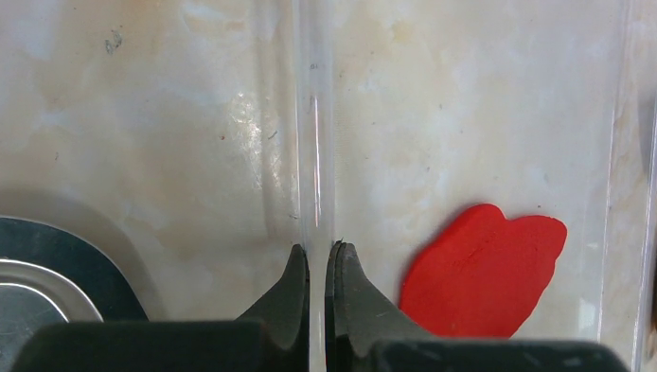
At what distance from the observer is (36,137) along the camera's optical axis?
0.112 meters

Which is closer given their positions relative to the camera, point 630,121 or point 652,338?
point 630,121

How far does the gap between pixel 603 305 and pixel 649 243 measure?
0.071 meters

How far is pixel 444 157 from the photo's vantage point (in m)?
0.192

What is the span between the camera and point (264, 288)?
6.02 inches

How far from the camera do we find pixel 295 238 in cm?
15.7

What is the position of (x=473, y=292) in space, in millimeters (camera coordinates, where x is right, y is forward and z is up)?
(74, 207, -55)

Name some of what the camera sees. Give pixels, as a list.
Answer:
- clear plastic sheet (449, 115)

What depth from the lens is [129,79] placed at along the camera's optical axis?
122 mm

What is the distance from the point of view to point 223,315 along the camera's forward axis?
0.478ft

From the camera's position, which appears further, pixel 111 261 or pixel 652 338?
pixel 652 338

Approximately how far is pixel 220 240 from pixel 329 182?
0.048m

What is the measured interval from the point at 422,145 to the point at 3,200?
152 millimetres

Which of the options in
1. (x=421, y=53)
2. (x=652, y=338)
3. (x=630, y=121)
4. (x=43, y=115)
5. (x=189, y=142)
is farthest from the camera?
(x=652, y=338)

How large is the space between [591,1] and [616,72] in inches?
2.06

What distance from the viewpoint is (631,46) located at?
264 millimetres

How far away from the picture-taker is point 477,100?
19.8cm

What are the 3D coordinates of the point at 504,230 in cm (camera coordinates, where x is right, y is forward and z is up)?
(9.2, 21.3, -2.3)
